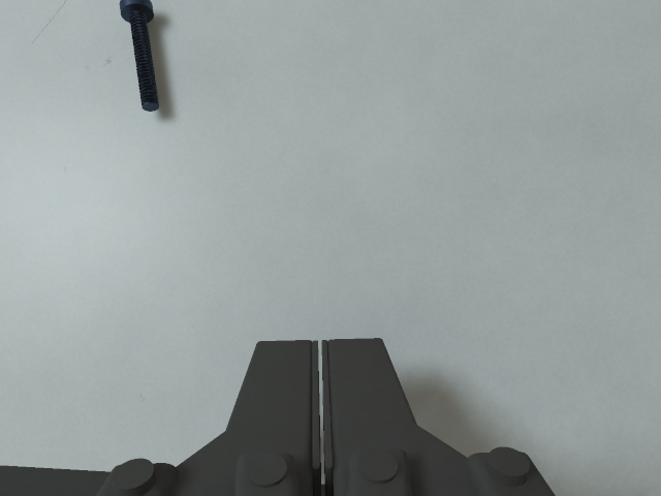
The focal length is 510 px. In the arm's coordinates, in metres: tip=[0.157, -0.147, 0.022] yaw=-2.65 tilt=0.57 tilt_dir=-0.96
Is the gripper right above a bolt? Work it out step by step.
Bolt: pixel (143, 49)
Going straight down, the gripper lands at: (326, 389)
Offset right in the image: about -0.041 m
Offset up in the image: about 0.079 m
Image right, in the arm's axes = (cos(yaw), sin(yaw)) = (cos(-2.65), sin(-2.65)) = (-0.882, -0.472)
Image up, in the arm's axes = (-sin(yaw), cos(yaw)) = (0.472, -0.882)
Move = offset right * image right + offset up * image up = -0.041 * (-0.882, -0.472) + 0.079 * (0.472, -0.882) = (0.073, -0.050) m
New position = tip + move = (0.157, -0.147) + (0.073, -0.050) = (0.230, -0.197) m
Distance to move = sqrt(0.073^2 + (-0.050)^2) = 0.088 m
Lined up (within 0.02 m)? 0.088 >= 0.02, so no
